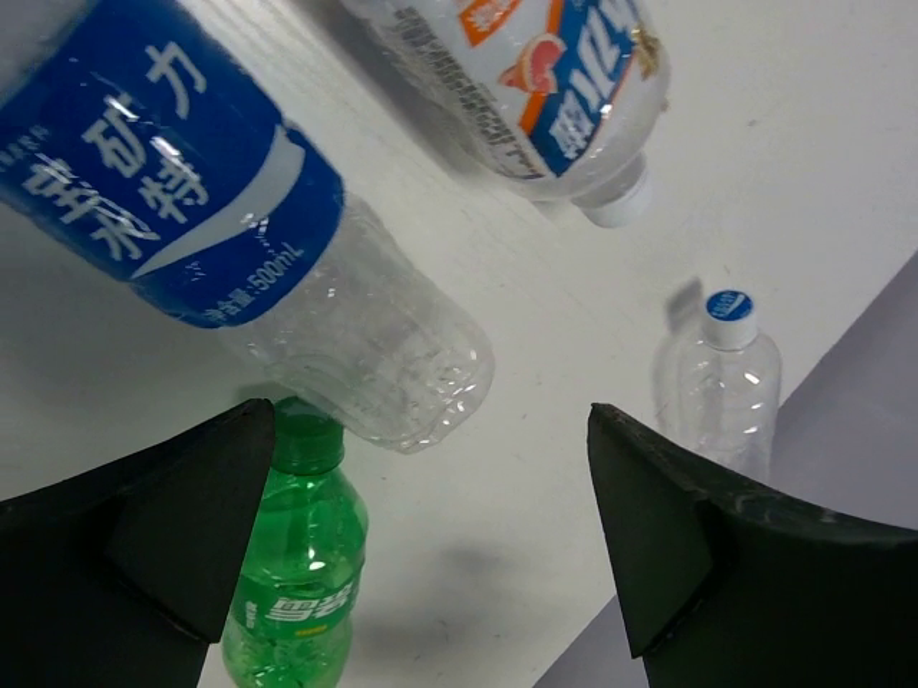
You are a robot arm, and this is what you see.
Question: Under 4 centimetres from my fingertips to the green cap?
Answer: No.

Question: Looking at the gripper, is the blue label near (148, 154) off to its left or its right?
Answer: Looks like left.

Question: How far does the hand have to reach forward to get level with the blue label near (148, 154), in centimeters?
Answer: Still 2.1 centimetres.

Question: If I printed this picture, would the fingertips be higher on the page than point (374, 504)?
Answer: Yes.

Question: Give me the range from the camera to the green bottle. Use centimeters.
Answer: Somewhere near 23.1 centimetres.

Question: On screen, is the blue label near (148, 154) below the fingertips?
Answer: No.

